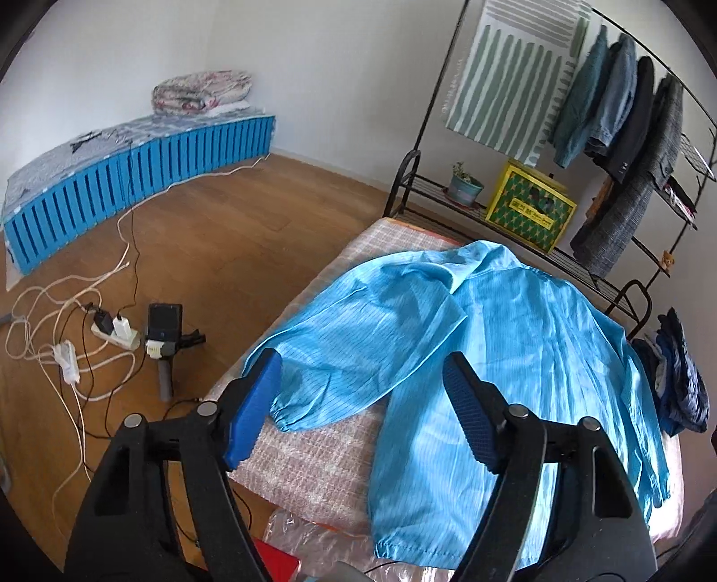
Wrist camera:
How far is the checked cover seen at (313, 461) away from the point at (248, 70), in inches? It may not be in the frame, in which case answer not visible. 89.9 inches
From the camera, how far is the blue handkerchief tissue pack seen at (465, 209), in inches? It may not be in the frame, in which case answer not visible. not visible
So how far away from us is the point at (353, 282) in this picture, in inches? 18.7 inches
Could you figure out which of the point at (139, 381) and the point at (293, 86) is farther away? the point at (293, 86)
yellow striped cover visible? nope
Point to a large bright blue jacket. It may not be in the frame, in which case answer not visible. (515, 336)
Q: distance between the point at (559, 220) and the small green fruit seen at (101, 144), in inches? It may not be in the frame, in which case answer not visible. not visible
